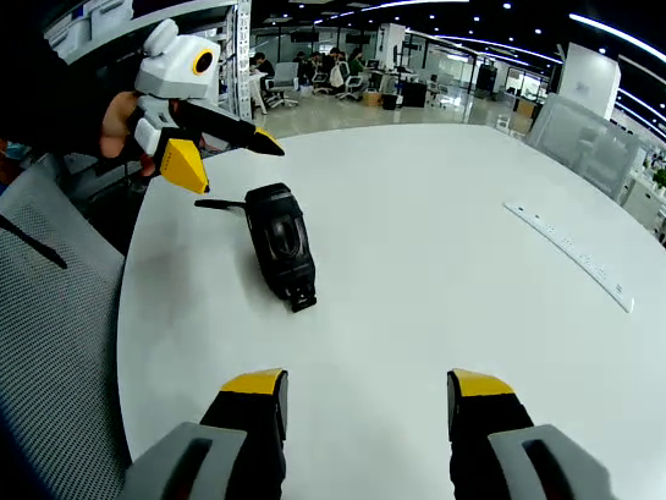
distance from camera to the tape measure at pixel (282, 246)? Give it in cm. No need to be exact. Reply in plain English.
22 cm or so.
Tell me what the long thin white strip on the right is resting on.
The thin white strip is resting on the white table.
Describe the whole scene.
A white table in a large open office holds a black device and a thin white strip, with gripper jaws with yellow tips at the bottom edge. On the left, a hand holds another white, black and yellow gripper above the table, next to a grey mesh chair. In the background, people sit at desks under long ceiling lights.
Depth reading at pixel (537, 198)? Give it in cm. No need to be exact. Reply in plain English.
Pixel (537, 198) sits about 41 cm away.
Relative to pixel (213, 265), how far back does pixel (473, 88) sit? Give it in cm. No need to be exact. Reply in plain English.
Approximately 409 cm.
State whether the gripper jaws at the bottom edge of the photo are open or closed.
The gripper jaws at the bottom are open, with a wide gap between them.
